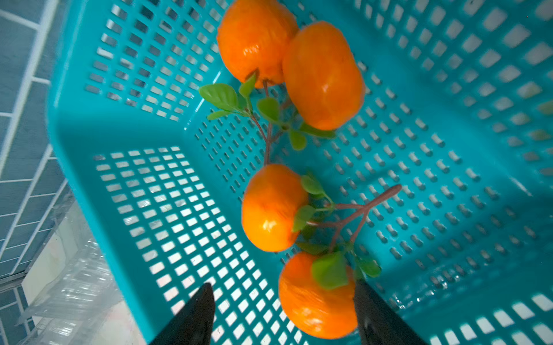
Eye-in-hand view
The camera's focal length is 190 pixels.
Alignment to the fruit at 323,79, two components please: lateral and vertical. (Unit: inches) Leave out the unit. Positive means right and up.
Answer: +1.0, +3.4
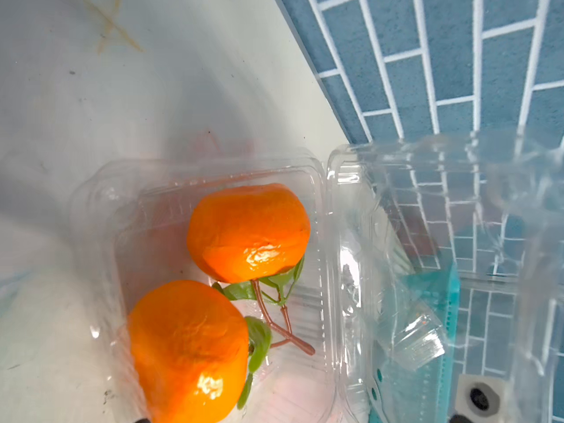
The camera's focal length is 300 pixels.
Alignment to the orange at 187,328, two components please: lateral and vertical. (Unit: inches) Leave out the unit. Count right and up as positive.
Answer: -1.8, +0.4
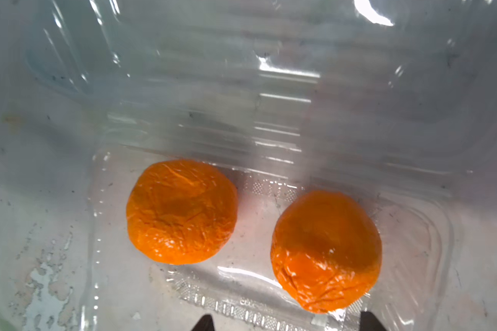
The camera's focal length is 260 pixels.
Alignment to the orange at 181,204, two components please: lateral and vertical. (Unit: inches) Leave out the unit. Use signs: + is right and up.
Answer: -2.1, +0.5
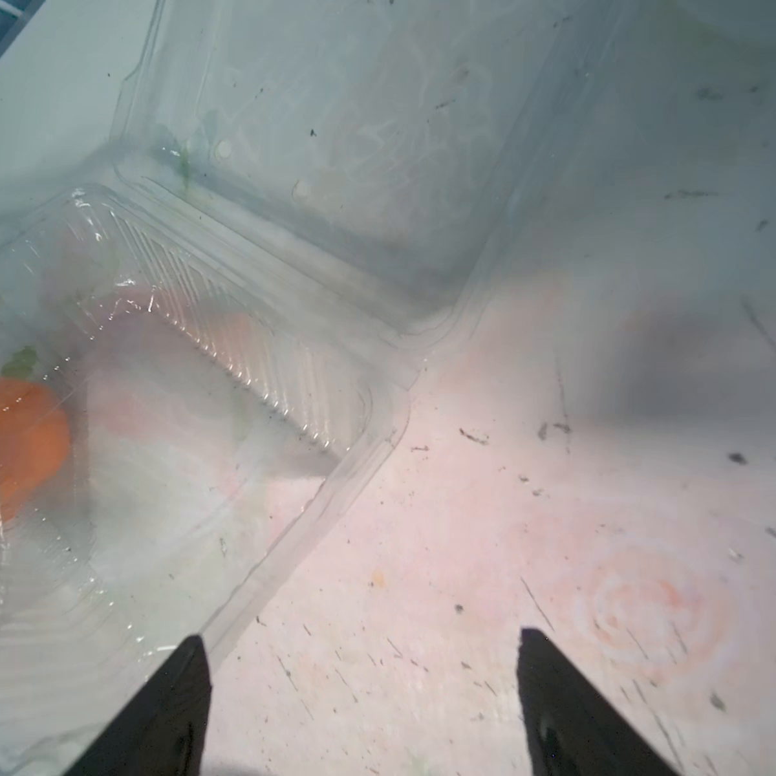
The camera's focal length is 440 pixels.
Alignment to the container at 201,330, two components please: lateral and vertical. (Unit: inches) Leave out the unit. Positive means right and up.
Answer: -2.9, +0.9
